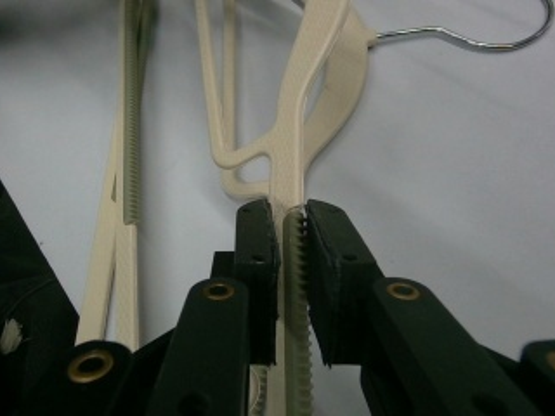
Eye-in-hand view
How far away from the viewer does the surface at (319,111) sit, in cm?
=> It's 17 centimeters away.
whether the surface at (205,169) is farther from the viewer than the surface at (550,247)
=> yes
Depth reading at the surface at (462,134), in cm?
=> Roughly 16 centimeters from the viewpoint.
Which is at less depth: the surface at (141,129) or the surface at (313,248)?
=> Looks like the surface at (313,248).
Please tell me the depth of the surface at (554,82) as seen from the camera. Measure in cm.
=> 16 centimeters.
what's the real distance the surface at (313,248) to the surface at (205,169)
Measure in cm.
=> Just about 10 centimeters.
